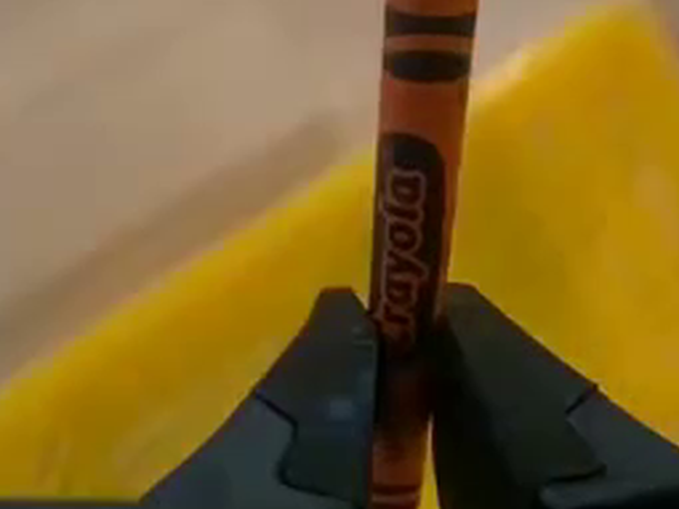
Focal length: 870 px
How far is the point at (406,345) from me, looking through this camera in meters? Format: JSON
Answer: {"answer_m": 0.092}
Give an estimate of the distance between the orange crayon at pixel (419,153) and the point at (472,467). Answer in meters. Format: JSON
Answer: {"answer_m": 0.029}
In three-dimensional space, how far apart are the point at (49,478) and the point at (406,345) in meters? Format: JSON
Answer: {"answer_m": 0.131}
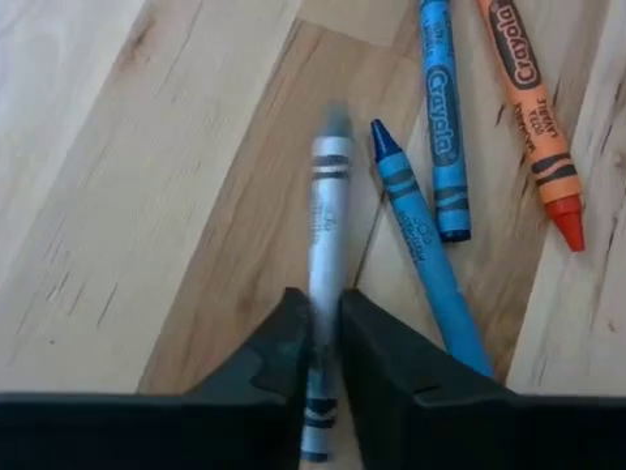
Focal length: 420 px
How far is the grey crayon at pixel (327,208) from me, looking through this camera in meters? Format: JSON
Answer: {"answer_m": 0.093}
Give an estimate of the distance between the orange crayon at pixel (534,124) and the grey crayon at pixel (327,208). Answer in meters. Format: JSON
Answer: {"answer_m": 0.054}
In three-dimensional space, how far apart are the point at (537,31) and the point at (387,368) in meters? Format: JSON
Answer: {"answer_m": 0.095}
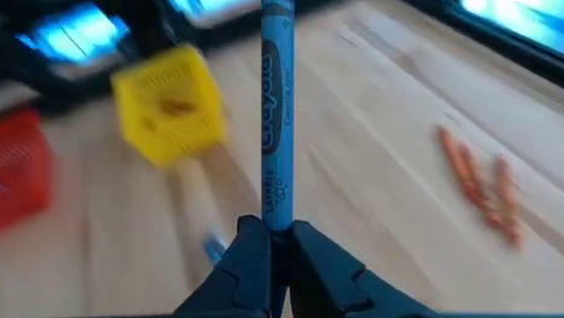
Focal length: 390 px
How far is the blue crayon at pixel (274,122) from me, looking through this camera in meters? Format: JSON
Answer: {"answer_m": 0.101}
Give an estimate of the distance between the blue crayon at pixel (274,122) and the point at (153,82). Answer in meters. Format: JSON
Answer: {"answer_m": 0.461}
In three-dimensional space, how far apart are the point at (369,53) and the point at (517,110) in meters? Format: JSON
Answer: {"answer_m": 0.191}
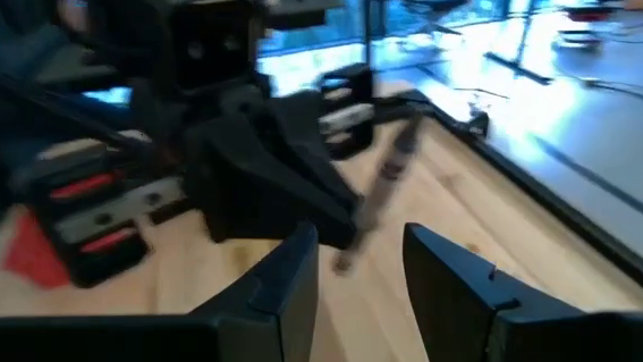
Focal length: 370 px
How far is the point at (165,198) from me, looking through this camera in meters? Format: JSON
Answer: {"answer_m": 0.164}
Give an estimate of the distance between the point at (602,207) and the point at (320,14). Answer in meters. Format: JSON
Answer: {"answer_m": 1.657}
In three-dimensional space, how far apart are the point at (165,198) and the point at (495,91) in meters? Format: JSON
Answer: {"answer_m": 3.065}
